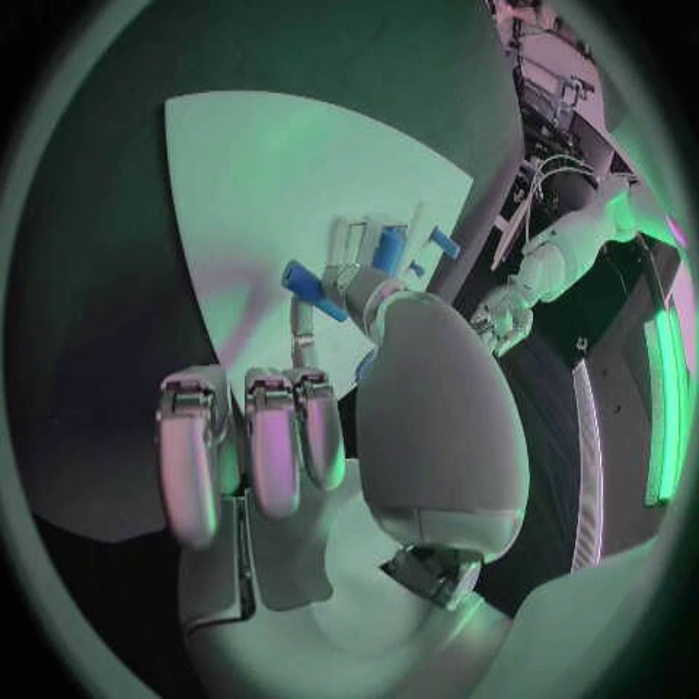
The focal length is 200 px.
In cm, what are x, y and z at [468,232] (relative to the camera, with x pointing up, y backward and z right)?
(21.8, -38.1, 29.0)

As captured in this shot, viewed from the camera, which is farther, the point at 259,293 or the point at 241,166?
the point at 259,293

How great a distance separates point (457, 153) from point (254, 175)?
252mm

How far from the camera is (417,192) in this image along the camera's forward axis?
184 millimetres

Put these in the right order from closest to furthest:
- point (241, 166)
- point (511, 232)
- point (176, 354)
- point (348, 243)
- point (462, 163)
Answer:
point (241, 166), point (176, 354), point (348, 243), point (462, 163), point (511, 232)

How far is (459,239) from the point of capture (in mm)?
366

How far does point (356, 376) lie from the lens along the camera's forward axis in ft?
1.313

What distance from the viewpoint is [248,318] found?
0.457ft

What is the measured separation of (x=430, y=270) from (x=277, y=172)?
0.320 meters

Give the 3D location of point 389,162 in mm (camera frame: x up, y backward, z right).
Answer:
(126, -137, 38)

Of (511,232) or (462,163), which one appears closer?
(462,163)

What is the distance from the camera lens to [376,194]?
0.151 meters

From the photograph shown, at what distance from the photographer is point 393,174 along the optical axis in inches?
5.83

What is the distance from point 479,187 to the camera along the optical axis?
283mm

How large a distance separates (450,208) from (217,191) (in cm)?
31.1

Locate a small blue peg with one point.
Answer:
(313,287)

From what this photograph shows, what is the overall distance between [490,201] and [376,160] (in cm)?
46.4

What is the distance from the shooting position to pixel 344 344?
274 millimetres
